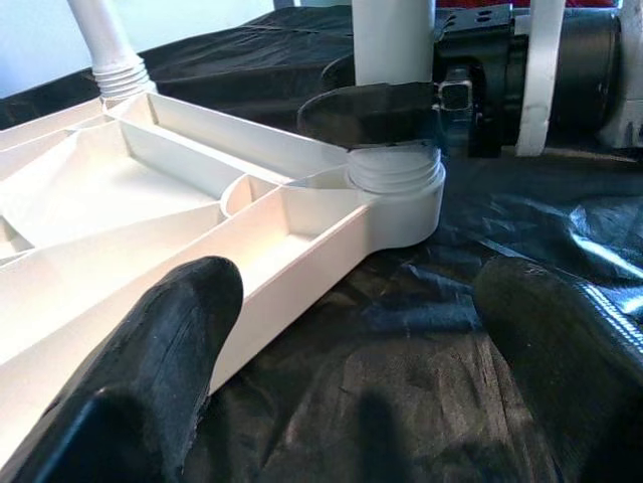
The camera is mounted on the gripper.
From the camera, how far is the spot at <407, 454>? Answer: About 13.5 cm.
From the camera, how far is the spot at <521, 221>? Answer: About 21.7 cm.
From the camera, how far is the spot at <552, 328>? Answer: About 7.3 cm.
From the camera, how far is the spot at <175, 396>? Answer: About 6.6 cm.
